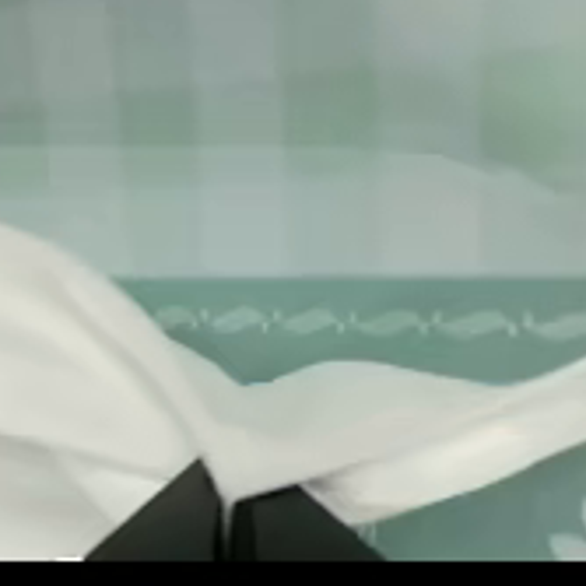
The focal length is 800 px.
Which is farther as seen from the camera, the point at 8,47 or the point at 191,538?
the point at 8,47

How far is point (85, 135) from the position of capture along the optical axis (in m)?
0.38

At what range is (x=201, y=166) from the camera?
14.30 inches

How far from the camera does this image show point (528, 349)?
33.5cm

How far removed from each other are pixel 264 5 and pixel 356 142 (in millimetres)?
69

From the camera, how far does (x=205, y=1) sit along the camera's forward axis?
0.35 meters

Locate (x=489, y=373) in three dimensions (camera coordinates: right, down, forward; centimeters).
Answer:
(8.1, 3.3, 34.0)

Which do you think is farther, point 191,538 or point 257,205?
point 257,205

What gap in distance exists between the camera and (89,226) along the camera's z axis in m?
0.39

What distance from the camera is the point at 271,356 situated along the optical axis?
1.216 ft

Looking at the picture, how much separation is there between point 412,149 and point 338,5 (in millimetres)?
65

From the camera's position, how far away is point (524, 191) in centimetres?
32.6

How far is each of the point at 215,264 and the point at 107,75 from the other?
100mm

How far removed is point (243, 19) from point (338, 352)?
14.9 cm

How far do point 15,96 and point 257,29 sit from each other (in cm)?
12.7

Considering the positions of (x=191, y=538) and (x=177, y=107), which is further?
(x=177, y=107)

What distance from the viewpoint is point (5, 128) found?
0.39m

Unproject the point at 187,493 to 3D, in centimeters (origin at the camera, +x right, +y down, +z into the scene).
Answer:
(-2.1, 4.0, 16.0)

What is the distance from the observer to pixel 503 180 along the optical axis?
32.7cm

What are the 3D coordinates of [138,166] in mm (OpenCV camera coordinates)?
(-72, -59, 372)

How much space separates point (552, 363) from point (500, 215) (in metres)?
0.06
